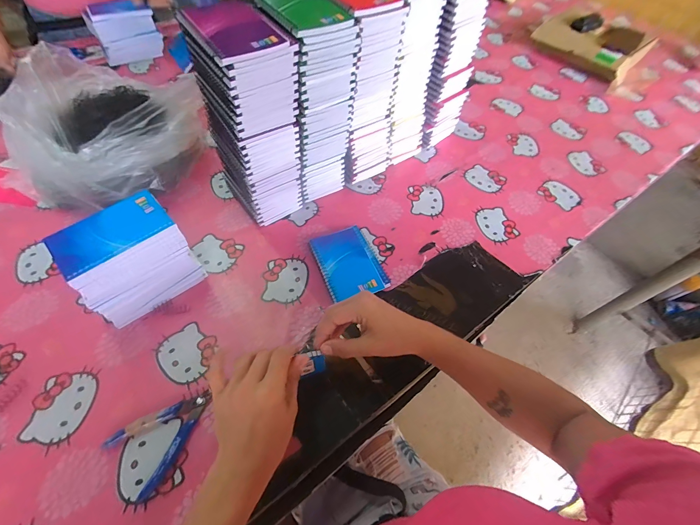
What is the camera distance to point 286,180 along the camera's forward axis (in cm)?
52.4

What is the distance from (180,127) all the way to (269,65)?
0.309 m

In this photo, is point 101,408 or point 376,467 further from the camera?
point 376,467

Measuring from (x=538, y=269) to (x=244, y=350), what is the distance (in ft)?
1.685

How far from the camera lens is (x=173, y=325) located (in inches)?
18.37

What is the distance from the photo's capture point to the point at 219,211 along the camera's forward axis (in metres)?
0.591

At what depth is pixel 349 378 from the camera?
0.440 meters

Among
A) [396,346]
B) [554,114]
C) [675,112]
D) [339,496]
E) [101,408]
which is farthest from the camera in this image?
[675,112]

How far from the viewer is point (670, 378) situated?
132.4 centimetres

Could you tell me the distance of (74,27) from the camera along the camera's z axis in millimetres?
895

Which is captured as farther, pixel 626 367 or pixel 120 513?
pixel 626 367

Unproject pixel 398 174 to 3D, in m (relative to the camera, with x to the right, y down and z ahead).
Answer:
(0.102, -0.187, 0.678)

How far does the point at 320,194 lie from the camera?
61.4cm

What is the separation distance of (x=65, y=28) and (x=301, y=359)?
1.187 meters

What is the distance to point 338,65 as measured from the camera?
17.03 inches

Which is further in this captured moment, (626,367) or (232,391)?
(626,367)

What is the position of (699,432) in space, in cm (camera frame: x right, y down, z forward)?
(106.5, 51.8, 97.2)

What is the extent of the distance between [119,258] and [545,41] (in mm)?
1326

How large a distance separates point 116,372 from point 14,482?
13.6 centimetres

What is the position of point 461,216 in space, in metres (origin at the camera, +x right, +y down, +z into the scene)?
(0.216, -0.089, 0.616)

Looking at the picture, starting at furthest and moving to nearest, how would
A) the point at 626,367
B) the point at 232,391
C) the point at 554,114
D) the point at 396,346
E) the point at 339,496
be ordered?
the point at 626,367
the point at 554,114
the point at 339,496
the point at 396,346
the point at 232,391

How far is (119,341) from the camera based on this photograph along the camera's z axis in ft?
1.465

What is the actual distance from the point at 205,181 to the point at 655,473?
70.8cm
